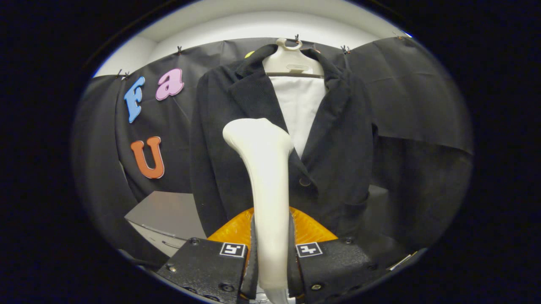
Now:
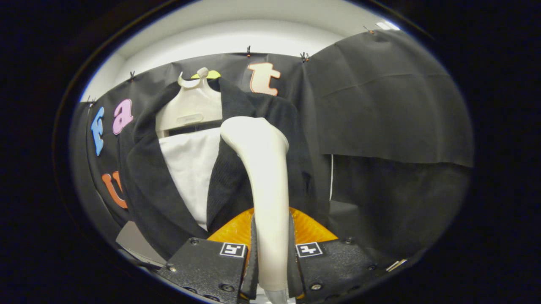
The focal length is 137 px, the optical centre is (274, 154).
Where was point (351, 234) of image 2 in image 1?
[378, 217]
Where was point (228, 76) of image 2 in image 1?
hidden
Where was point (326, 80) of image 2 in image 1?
[368, 70]
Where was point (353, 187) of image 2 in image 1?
[387, 168]
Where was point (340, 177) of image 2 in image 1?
[376, 158]
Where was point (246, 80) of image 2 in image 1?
hidden
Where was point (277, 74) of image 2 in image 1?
hidden
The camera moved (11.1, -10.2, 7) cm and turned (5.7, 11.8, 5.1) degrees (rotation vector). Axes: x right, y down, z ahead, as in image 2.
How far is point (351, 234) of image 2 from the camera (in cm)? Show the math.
In image 1: (378, 217)
Lens distortion: too large to triangulate
Depth ≈ 61.0 cm
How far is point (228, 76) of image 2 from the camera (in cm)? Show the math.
In image 1: hidden, so can't triangulate
Depth ≈ 55.7 cm
